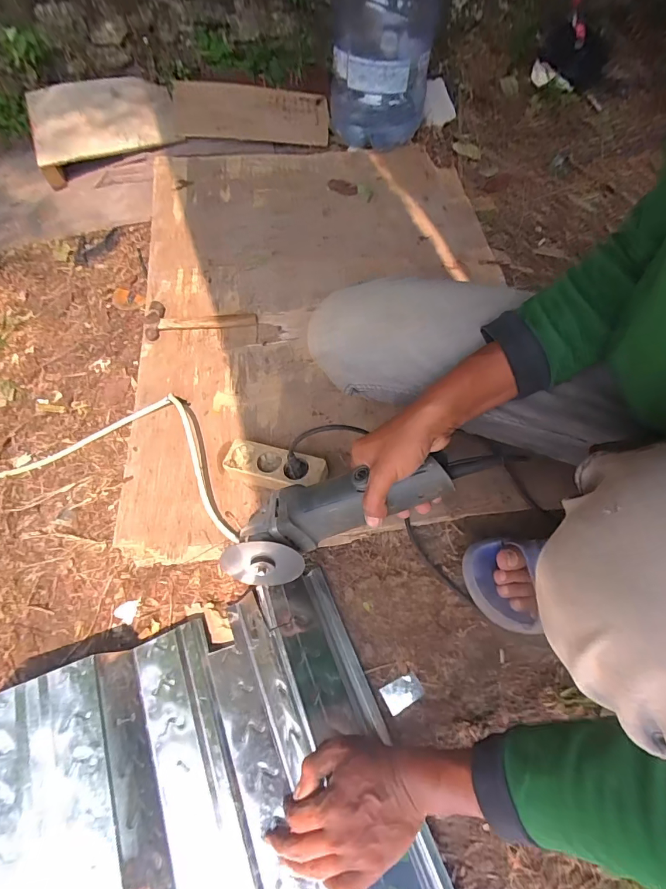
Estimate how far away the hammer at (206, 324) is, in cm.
85.2
